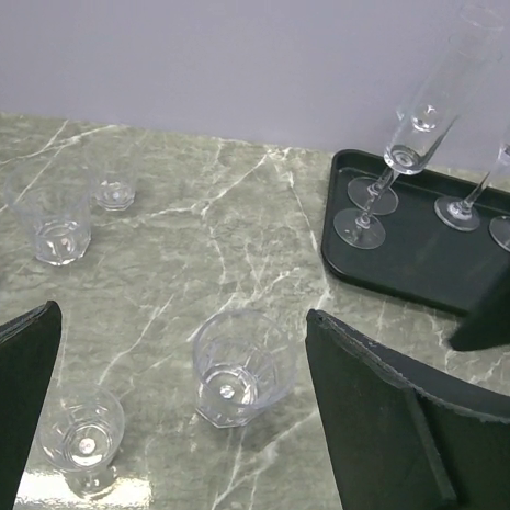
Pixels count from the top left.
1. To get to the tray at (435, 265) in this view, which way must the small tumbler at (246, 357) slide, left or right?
right
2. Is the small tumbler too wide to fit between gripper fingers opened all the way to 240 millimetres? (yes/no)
No.
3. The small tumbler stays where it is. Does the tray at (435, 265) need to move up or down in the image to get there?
down
